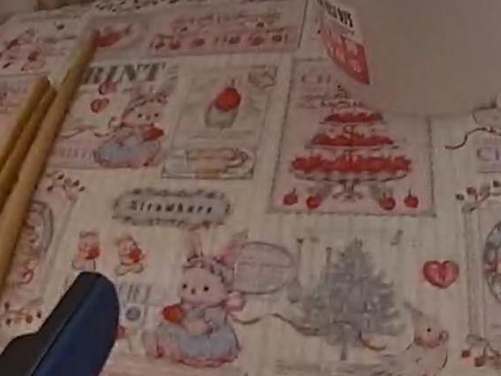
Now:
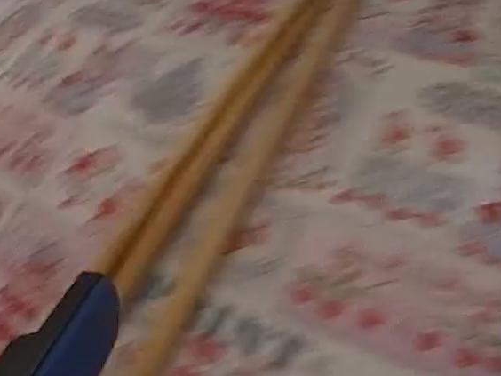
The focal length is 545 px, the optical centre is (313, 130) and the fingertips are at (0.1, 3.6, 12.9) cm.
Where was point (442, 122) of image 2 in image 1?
[128, 231]
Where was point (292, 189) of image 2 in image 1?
[13, 323]
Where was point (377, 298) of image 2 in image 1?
out of view
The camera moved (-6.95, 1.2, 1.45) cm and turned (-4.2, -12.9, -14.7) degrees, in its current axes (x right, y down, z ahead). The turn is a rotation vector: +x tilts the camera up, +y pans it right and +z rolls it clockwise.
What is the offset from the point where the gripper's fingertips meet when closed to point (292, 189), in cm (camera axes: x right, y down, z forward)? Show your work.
Match in image 1: (13, 323)
Lens distortion: too large to triangulate
Depth by eye ≈ 16.7 cm
Right of the camera = (x − centre x) × depth ÷ focal length = (292 − 313) × 16.7 ÷ 545 = -0.6 cm
Down from the camera = (y − centre y) × depth ÷ focal length = (189 − 130) × 16.7 ÷ 545 = 1.8 cm
From the fingertips = (right, down, depth) − fingertips = (-0.6, 1.8, 16.7) − (0.1, 3.6, 12.9) = (-0.7, -1.8, 3.8) cm
Between the fingers? no
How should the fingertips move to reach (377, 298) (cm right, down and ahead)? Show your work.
Match in image 1: out of view, so can't triangulate
Depth by eye ≈ 14.1 cm
Right of the camera ≈ 1.7 cm
Down from the camera ≈ 4.5 cm
From the fingertips = (right, down, depth) − fingertips = (1.7, 4.5, 14.1) − (0.1, 3.6, 12.9) = (1.6, 0.9, 1.2) cm
Between the fingers? maybe
